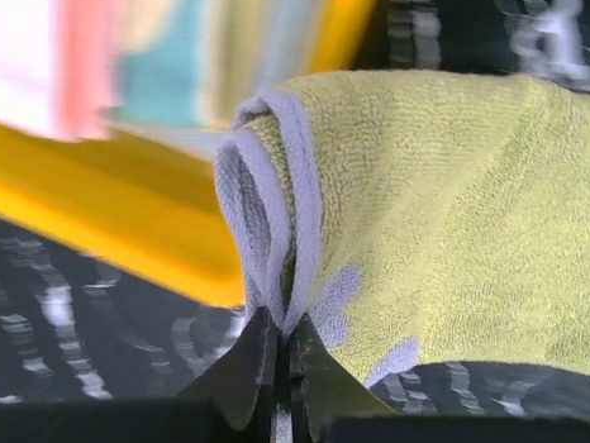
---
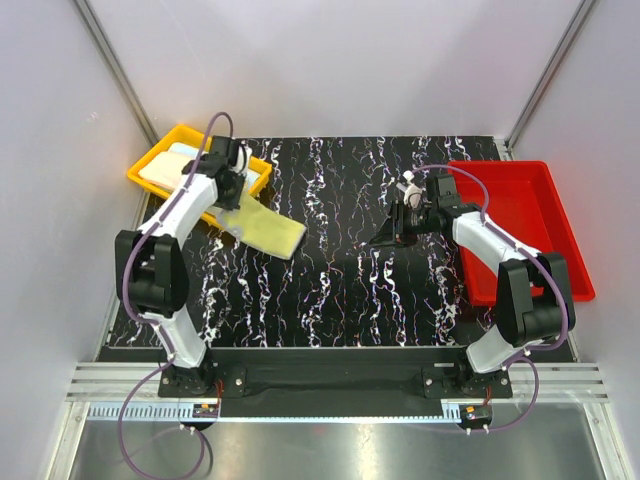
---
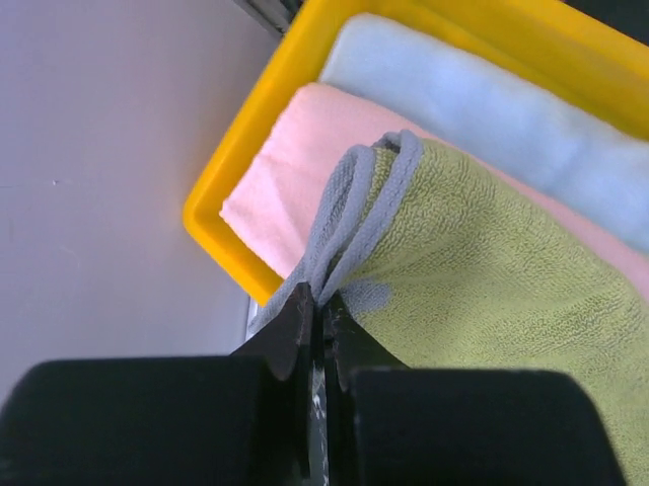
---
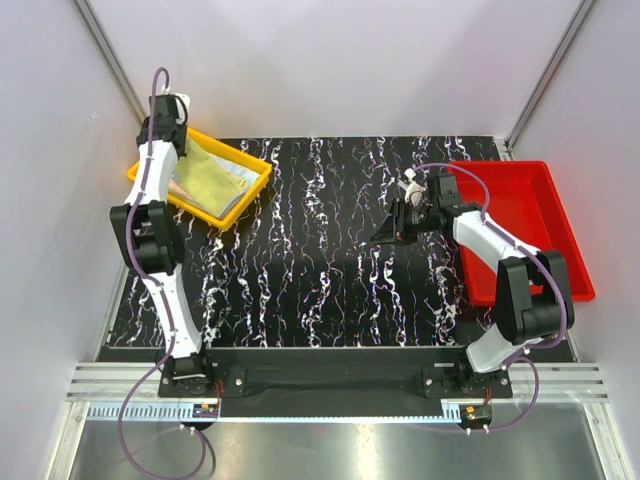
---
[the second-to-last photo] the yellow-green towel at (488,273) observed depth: 15.7 cm.
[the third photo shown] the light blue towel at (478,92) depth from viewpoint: 24.6 cm.
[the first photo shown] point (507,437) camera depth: 3.2 cm.
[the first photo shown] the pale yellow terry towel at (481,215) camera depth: 18.0 cm.
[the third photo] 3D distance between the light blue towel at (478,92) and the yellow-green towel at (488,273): 14.3 cm.
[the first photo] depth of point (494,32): 21.3 cm.
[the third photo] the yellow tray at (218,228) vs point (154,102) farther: The yellow tray at (218,228).
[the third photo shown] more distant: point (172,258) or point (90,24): Point (172,258).
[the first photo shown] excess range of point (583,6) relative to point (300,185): 8.9 cm.
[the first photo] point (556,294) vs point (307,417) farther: Point (556,294).
